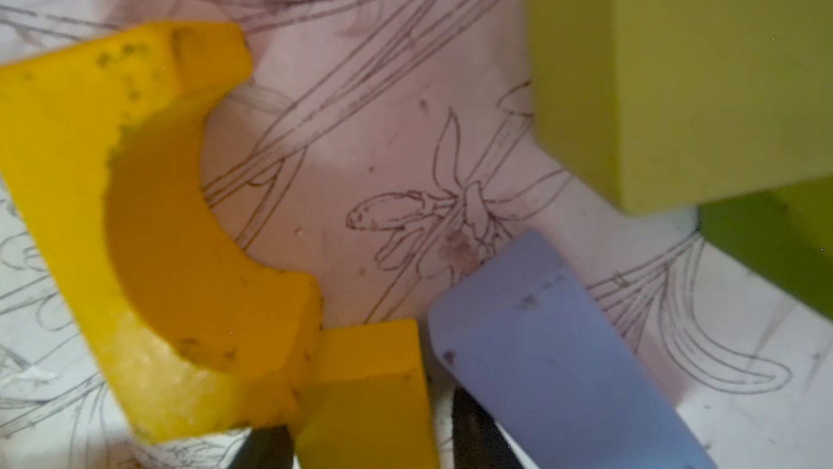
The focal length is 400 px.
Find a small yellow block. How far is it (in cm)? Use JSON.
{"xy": [368, 368], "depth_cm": 8.2}
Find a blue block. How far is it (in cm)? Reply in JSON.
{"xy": [565, 379], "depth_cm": 7.7}
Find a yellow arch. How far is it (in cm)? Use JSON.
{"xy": [157, 232], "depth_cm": 6.6}
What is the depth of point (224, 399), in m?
0.06
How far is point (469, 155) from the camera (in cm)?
8.0
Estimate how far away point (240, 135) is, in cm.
8.0
